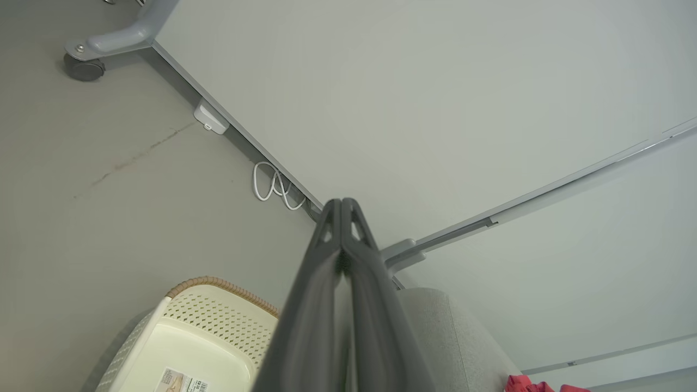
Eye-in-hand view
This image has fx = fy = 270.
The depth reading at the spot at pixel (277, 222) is 777 mm.
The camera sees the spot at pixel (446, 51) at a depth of 578 mm.
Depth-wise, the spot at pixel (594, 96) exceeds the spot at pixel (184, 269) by 87 mm.
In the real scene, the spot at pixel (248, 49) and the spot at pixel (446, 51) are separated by 456 mm, point to point.
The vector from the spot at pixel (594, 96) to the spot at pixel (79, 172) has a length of 1079 mm.
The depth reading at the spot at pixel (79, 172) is 441 mm.
